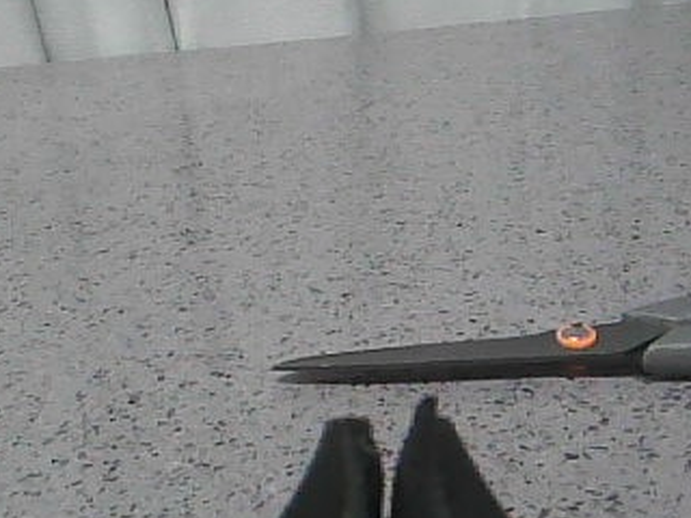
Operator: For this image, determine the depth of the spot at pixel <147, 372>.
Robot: 305mm
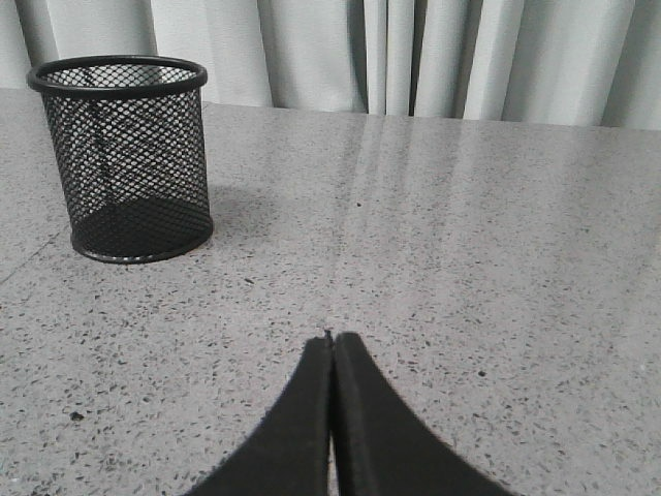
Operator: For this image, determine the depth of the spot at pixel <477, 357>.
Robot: 228mm
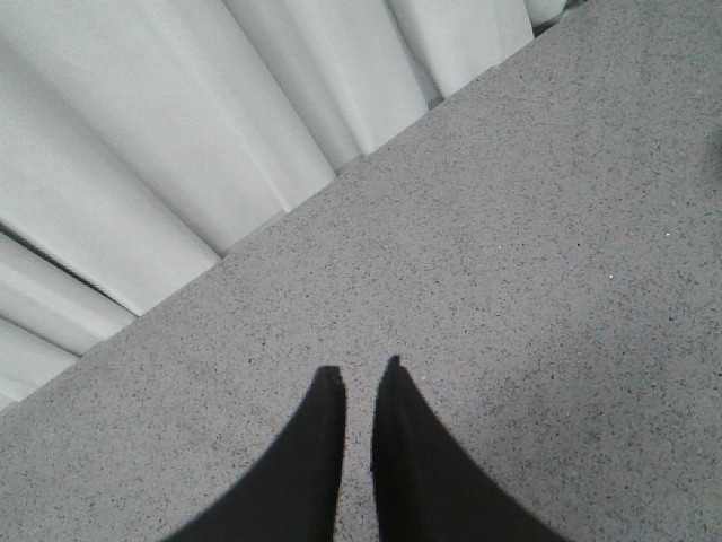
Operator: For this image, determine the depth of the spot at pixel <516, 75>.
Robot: 634mm
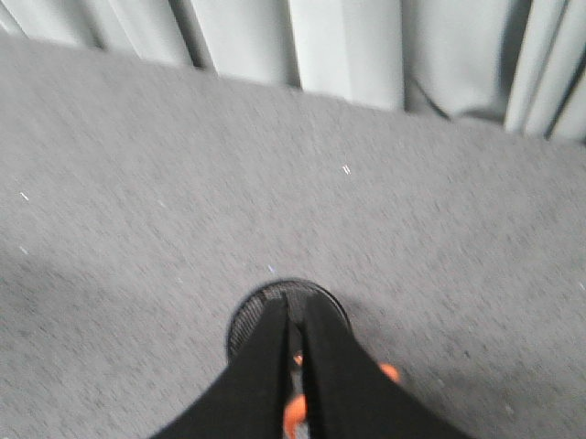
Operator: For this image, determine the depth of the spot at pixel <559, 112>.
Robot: 495mm
